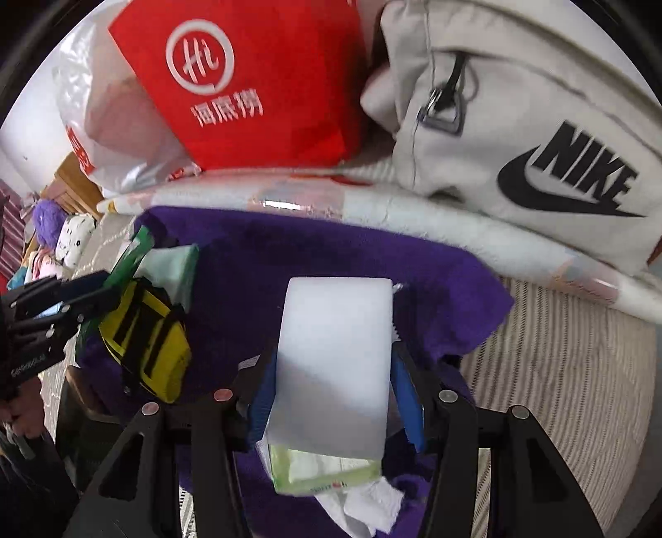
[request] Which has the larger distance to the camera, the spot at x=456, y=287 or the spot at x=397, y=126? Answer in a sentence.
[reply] It would be the spot at x=397, y=126.
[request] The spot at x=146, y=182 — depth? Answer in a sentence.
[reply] That's 26.7cm.
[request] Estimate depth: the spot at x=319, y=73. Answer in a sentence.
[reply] It's about 14.7cm away.
